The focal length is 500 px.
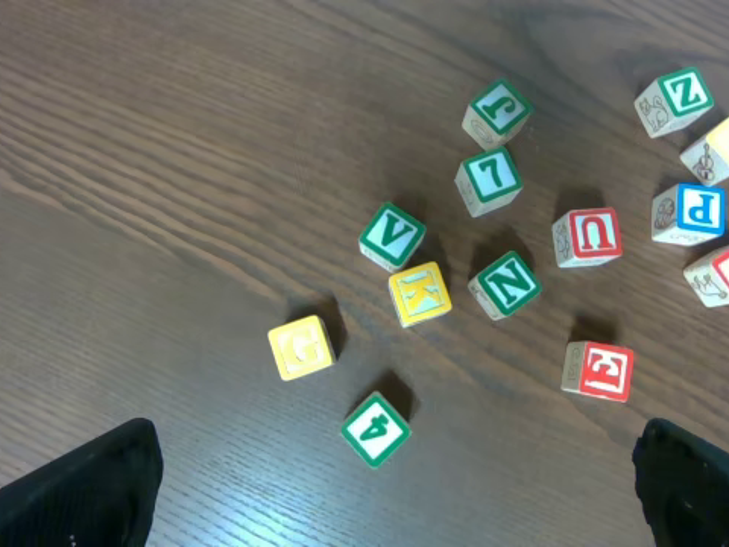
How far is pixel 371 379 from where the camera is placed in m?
0.309

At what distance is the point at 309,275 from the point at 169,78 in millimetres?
172

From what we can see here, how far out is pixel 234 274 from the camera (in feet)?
1.060

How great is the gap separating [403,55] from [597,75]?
0.456 ft

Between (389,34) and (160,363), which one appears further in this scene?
(389,34)

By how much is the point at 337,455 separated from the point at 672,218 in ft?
0.832

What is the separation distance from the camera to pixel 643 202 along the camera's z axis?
322mm

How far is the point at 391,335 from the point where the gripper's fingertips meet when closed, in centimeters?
21.8

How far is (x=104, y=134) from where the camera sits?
344 millimetres

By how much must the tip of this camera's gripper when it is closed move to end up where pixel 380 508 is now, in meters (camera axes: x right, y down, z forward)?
(0.005, 0.107, 0.200)

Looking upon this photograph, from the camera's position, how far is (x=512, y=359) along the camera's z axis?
0.307 metres

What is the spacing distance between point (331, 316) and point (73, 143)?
21.2 centimetres

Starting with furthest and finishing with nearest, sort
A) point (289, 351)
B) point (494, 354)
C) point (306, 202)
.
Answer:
point (306, 202), point (494, 354), point (289, 351)

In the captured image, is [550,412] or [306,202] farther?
[306,202]

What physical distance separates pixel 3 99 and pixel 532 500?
0.438 m

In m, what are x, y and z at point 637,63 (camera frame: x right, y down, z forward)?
(0.196, -0.151, 0.341)

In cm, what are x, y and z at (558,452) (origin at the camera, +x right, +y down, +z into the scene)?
(12.0, 11.0, 29.7)

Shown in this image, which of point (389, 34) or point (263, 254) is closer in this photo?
point (263, 254)

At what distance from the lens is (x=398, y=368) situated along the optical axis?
1.014 feet

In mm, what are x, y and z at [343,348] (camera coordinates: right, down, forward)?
(-13, 47, 312)

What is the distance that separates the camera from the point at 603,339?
0.307 m

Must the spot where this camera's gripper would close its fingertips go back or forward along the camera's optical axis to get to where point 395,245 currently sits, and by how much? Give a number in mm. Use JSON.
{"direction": "forward", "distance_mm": 197}

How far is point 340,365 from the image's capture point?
0.311 metres

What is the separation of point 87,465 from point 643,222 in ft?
1.116

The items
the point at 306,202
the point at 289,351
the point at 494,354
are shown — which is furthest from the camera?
the point at 306,202

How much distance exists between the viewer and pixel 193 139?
1.118 ft

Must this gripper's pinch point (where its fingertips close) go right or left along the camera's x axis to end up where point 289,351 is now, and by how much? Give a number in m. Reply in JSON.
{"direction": "left", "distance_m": 0.047}
